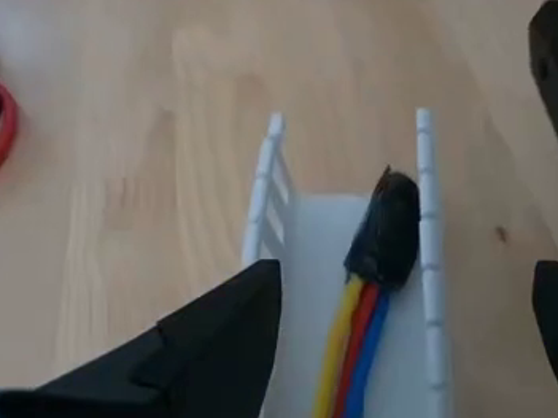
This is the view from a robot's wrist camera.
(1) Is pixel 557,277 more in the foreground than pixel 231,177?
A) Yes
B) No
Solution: A) Yes
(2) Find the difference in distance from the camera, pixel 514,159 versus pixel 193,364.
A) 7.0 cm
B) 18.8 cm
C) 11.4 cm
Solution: C) 11.4 cm
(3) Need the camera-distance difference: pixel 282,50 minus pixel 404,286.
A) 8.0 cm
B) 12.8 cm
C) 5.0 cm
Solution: A) 8.0 cm
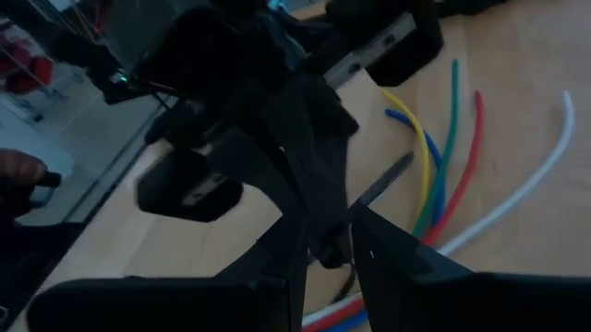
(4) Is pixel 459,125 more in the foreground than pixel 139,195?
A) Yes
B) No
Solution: B) No
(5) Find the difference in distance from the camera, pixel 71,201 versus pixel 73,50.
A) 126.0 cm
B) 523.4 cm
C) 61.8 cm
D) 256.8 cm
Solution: A) 126.0 cm
